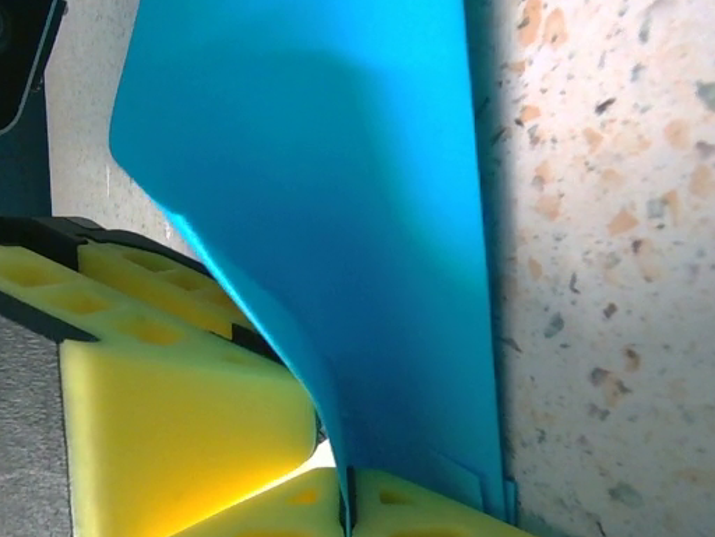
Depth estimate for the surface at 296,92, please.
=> Approx. 104mm.
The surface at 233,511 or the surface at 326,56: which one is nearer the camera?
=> The surface at 233,511.
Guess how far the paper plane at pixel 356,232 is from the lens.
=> Approx. 96mm.
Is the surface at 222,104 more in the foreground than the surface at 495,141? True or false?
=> False.
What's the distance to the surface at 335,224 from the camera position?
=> Approx. 100mm.
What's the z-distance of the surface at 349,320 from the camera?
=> Approx. 98mm.
